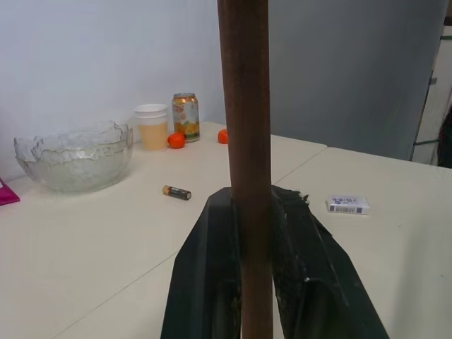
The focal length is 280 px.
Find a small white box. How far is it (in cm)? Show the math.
Location: (347, 205)
Opposite edges: (327, 203), (369, 206)
Size in pixels = √((369 - 327)² + (206 - 203)²) = 42 px
Real size ≈ 5.4 cm
Depth = focal length × real size / size in pixels = 280 × 5.4 / 42 = 36.0 cm
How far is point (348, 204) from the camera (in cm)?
37.8
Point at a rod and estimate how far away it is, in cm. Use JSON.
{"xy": [244, 141], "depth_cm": 7.5}
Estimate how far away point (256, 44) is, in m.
0.068
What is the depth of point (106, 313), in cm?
24.6
